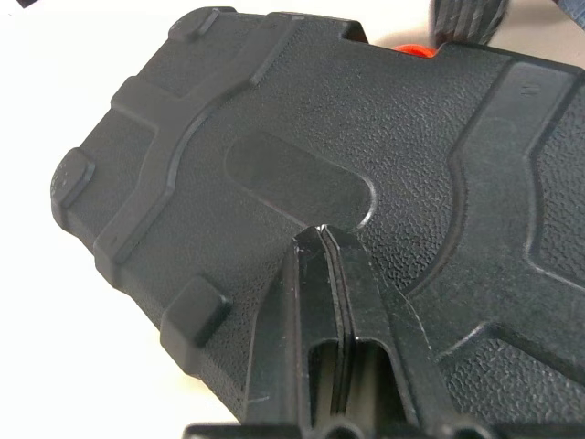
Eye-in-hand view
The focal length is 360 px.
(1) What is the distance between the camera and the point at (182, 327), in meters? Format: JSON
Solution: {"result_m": 0.115}
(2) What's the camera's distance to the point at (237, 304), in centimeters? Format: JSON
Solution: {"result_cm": 11.3}
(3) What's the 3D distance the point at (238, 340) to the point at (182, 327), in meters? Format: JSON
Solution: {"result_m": 0.020}
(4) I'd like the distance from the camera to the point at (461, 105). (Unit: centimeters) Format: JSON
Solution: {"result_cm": 10.9}
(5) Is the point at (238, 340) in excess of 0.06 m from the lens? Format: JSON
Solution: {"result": true}
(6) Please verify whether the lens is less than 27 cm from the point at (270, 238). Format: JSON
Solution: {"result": true}
